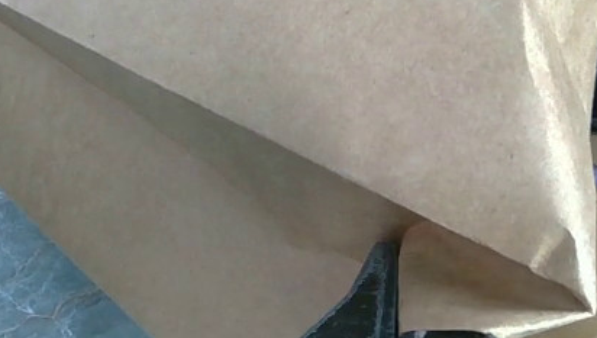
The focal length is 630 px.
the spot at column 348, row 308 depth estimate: 10.2 cm
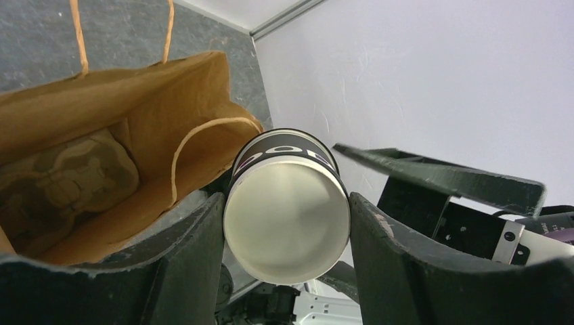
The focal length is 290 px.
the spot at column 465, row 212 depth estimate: 20.9 cm
